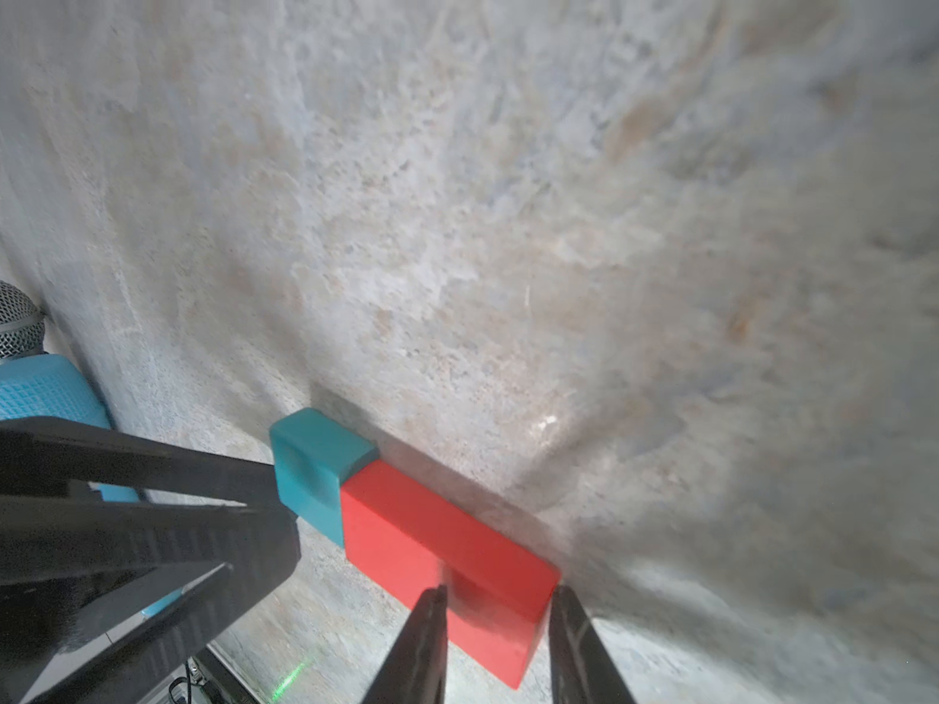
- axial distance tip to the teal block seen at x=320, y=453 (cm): 2.7
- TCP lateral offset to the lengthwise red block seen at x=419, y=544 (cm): 1.9 to the left
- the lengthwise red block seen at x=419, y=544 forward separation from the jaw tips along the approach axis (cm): 0.7
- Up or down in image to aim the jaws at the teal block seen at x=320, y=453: up
